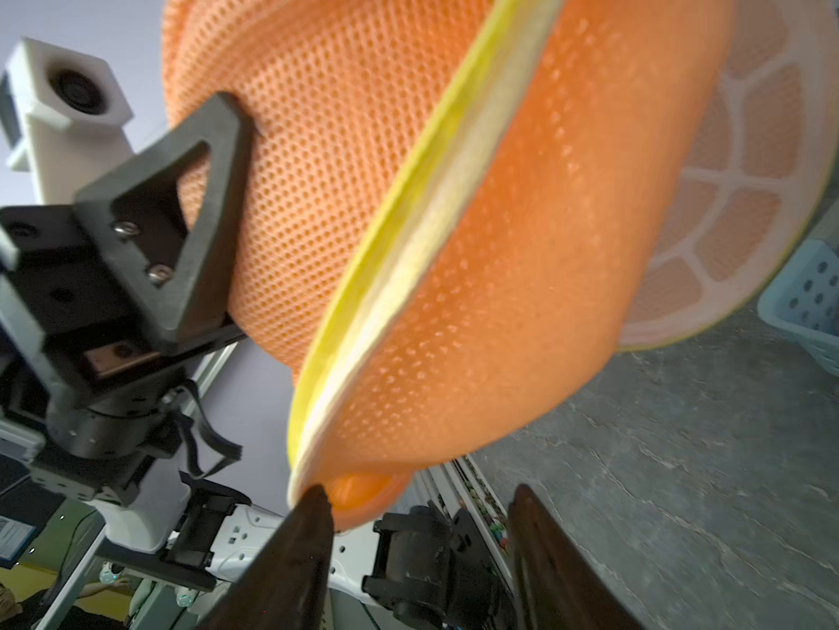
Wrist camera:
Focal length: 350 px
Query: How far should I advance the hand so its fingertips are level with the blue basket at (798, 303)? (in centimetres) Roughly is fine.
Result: 16 centimetres
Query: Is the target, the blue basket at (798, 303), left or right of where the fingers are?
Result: right
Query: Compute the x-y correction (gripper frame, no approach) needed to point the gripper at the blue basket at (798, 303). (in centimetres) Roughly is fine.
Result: 27 centimetres to the right / 2 centimetres down
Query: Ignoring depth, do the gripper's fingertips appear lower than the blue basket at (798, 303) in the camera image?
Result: yes
